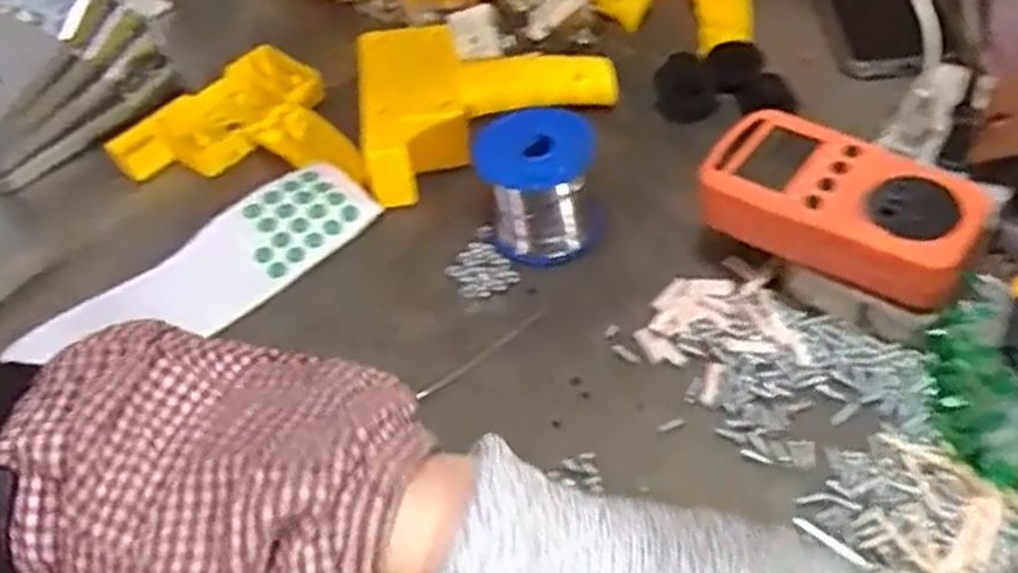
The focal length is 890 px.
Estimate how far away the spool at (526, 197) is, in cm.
49.1
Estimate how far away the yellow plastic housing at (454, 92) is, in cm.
57.0
